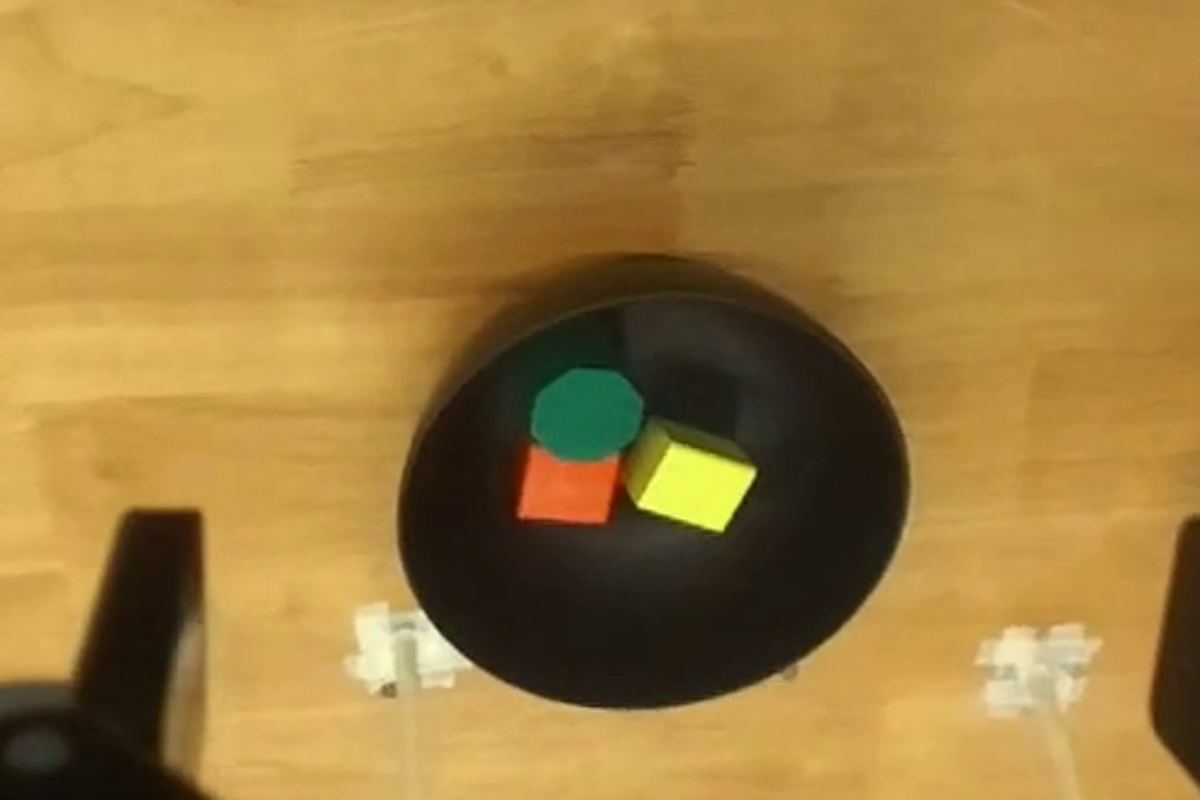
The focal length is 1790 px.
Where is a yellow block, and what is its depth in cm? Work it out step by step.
Position in the image: (686, 469)
Edges: (629, 456), (743, 494)
Size in pixels = √((743 − 629)² + (494 − 456)²) = 120 px
Real size ≈ 4.2 cm
Depth = focal length × real size ÷ size in pixels = 1790 × 4.2 ÷ 120 = 62.6 cm
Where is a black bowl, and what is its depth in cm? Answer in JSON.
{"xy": [632, 615], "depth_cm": 67.1}
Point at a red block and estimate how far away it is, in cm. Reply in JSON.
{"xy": [567, 486], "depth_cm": 65.8}
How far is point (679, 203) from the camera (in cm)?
61.0
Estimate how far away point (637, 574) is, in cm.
67.8
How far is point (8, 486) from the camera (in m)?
0.671
